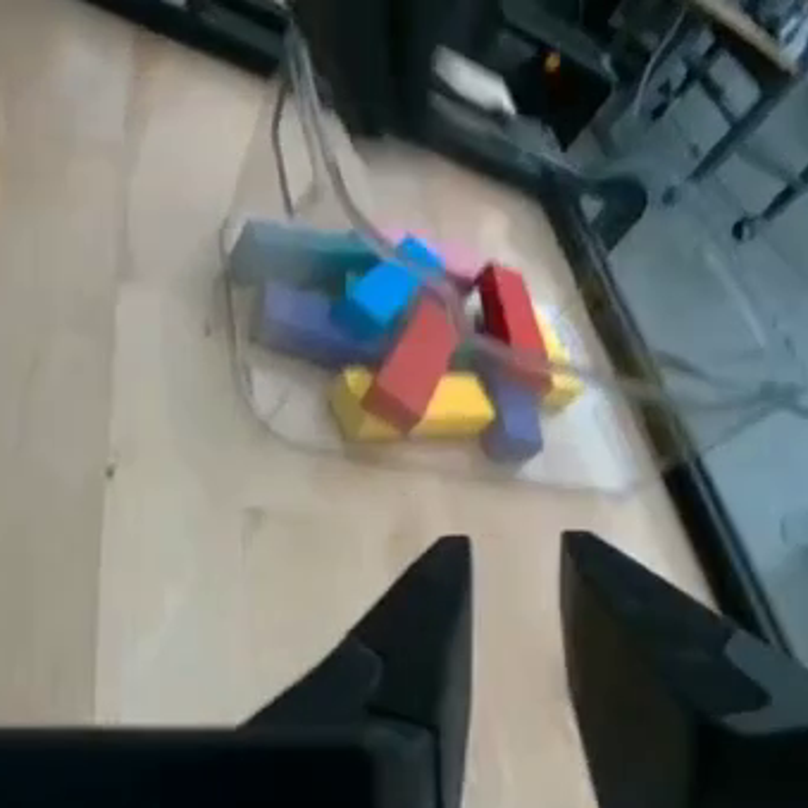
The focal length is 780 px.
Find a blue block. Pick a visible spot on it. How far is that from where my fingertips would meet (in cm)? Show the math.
Where the fingertips would meet: at (509, 563), depth ≈ 10.9 cm
Blue block: at (296, 330), depth ≈ 32.3 cm
Ahead = object depth - fingertip depth = 32.3 - 10.9 = 21.4 cm
Right of the fingertips ≈ -6.8 cm
Down from the fingertips ≈ -6.1 cm
Total distance = √(ahead² + right² + down²) = √(21.4² + (-6.8)² + (-6.1)²) = 23.3 cm
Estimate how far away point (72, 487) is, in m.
0.244
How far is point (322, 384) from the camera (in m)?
0.330
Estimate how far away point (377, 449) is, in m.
0.324
